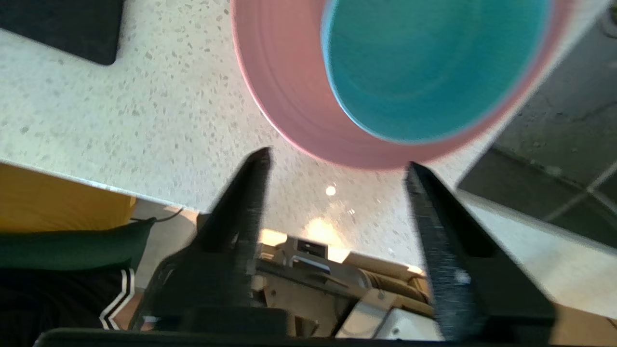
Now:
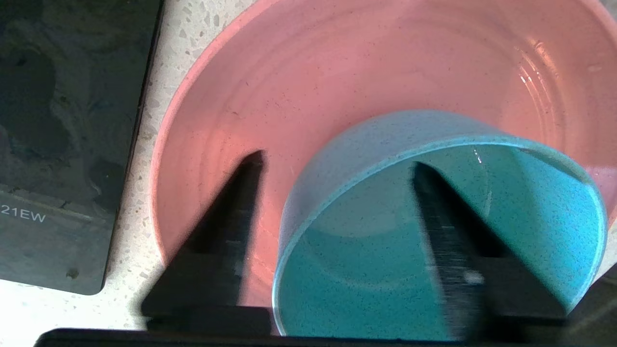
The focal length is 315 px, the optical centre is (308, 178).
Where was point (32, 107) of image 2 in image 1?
out of view
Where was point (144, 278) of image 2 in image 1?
[149, 59]
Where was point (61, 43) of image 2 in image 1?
out of view
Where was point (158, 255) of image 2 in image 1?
[161, 33]
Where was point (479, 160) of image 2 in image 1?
out of view
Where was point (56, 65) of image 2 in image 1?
out of view
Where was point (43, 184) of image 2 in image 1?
out of view
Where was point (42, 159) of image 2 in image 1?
out of view
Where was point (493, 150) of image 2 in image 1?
out of view
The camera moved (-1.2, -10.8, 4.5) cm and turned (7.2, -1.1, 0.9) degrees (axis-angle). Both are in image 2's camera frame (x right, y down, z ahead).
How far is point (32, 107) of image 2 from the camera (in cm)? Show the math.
Same point in image 1: out of view, so can't triangulate
Depth by eye ~ 12.9 cm
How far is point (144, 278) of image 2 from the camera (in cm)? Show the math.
Same point in image 1: (149, 59)
Lens distortion: small
Corrected for the turn = (149, 59) rotated by (-7.2, 1.1, -0.9) degrees = (161, 106)
Parallax in y = 106 - 278 = -172 px
Pixels from centre = 106 - 178 = -72 px
Depth = (focal length * move down - pixels from centre * move ahead) / parallax = (315 * (-10.8) - (-72) * 4.5) / (-172) = (-3402 - (-324)) / (-172) = -3078 / (-172) = 17.9 cm
